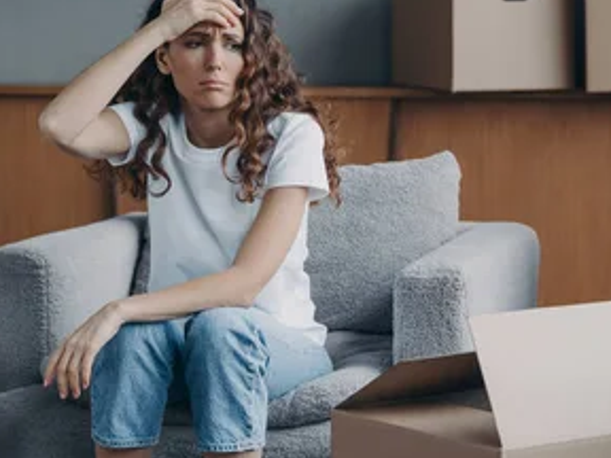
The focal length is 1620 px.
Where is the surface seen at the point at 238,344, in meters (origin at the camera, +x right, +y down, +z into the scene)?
(-0.10, 0.17, 2.33)

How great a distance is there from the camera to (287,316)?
102 inches

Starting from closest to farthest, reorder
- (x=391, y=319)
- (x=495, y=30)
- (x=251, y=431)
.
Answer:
(x=251, y=431), (x=391, y=319), (x=495, y=30)

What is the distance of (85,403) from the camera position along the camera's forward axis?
260cm

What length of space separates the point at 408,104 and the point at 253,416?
2371 mm

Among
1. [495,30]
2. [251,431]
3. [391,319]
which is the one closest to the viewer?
[251,431]

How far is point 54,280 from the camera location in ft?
8.71

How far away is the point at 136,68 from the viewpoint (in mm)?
2631

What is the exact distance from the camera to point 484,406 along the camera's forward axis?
2050 mm

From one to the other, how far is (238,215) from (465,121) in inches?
81.3

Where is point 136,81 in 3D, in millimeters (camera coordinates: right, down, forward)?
(-277, -243, 2690)

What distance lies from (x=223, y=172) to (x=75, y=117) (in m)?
0.25

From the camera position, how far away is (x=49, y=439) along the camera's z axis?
8.49ft

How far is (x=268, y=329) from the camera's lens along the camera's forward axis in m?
2.50

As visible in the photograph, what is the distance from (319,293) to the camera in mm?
2947

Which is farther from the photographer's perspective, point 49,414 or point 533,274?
point 533,274

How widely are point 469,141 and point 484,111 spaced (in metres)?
0.09

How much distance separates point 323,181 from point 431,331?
29cm

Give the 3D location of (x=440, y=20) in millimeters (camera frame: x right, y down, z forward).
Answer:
(363, -563, 4361)

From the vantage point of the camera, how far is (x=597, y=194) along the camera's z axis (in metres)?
4.49

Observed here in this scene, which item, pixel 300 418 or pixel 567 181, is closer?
pixel 300 418

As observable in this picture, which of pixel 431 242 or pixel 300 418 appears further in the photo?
pixel 431 242

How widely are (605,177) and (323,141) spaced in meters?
2.05
